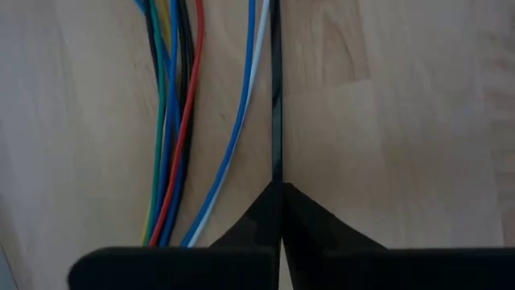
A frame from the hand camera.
How far in the gripper's pointing direction does the thin black plastic ziptie at 276,35 lie beyond the fingertips? (in millimeters) Digits only. -> 19
End effector frame, image vertical: up or down toward the thin black plastic ziptie at 276,35? -> up
how much to nudge the hand left or right for the thin black plastic ziptie at 276,35
(in millimeters) -> left 3
